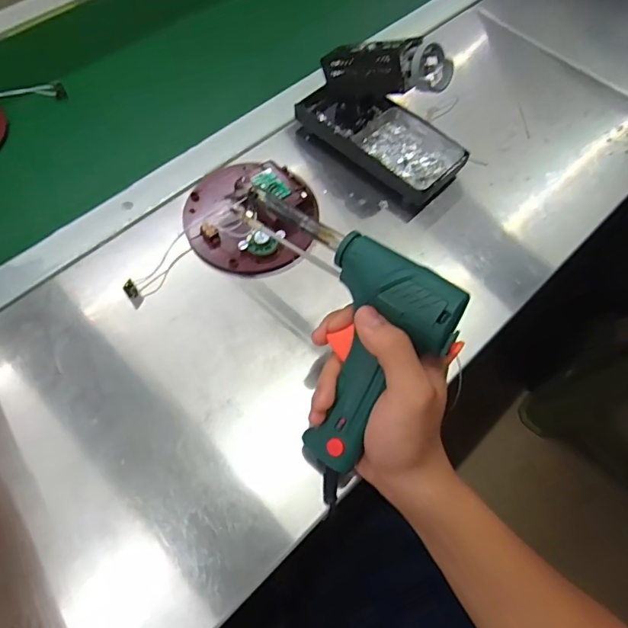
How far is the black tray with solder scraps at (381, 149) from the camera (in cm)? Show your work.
Edges: (318, 88), (445, 188)
Real size: about 16.3 cm
Size in the image = sqrt((445 - 318)^2 + (188 - 88)^2) = 162 px
Focal length: about 470 px
Depth = focal length * real size / size in the image = 470 * 16.3 / 162 = 47.3 cm
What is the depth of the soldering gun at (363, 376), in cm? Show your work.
Edges: (260, 189), (331, 509)
Real size: about 21.8 cm
Size in the image = sqrt((331 - 260)^2 + (509 - 189)^2) = 328 px
Depth = focal length * real size / size in the image = 470 * 21.8 / 328 = 31.2 cm
